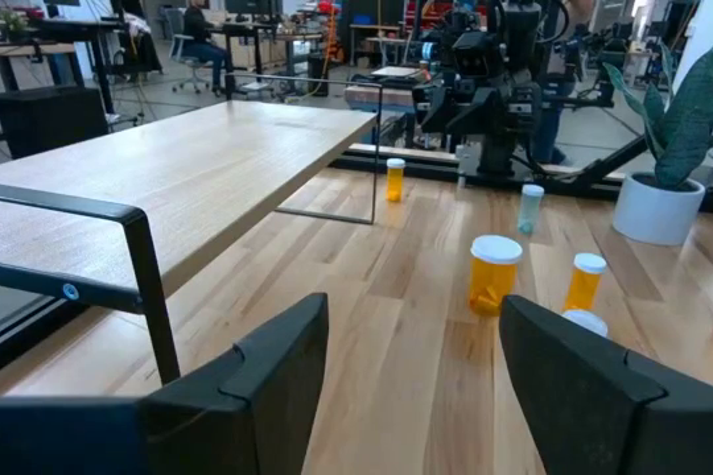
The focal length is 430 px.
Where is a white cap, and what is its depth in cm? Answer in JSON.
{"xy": [495, 250], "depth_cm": 38.9}
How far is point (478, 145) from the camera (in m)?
0.802
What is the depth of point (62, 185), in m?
0.260
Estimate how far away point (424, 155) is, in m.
0.838
